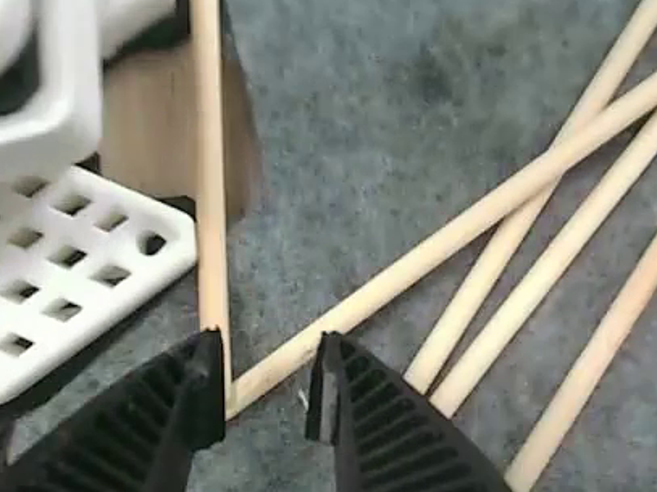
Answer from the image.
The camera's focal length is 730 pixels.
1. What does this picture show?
Several thin wooden sticks lie on a mottled grey surface in front of two dark ridged gripper fingers, with white plastic items, one with a grid of square holes, on the left.
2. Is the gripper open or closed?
It is open.
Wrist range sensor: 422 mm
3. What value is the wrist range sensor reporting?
422 mm
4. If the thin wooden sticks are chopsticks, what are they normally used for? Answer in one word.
Eating
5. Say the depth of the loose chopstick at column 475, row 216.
I'd estimate 17.5 centimetres.
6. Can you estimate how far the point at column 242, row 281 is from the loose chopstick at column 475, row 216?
Around 5.6 centimetres.
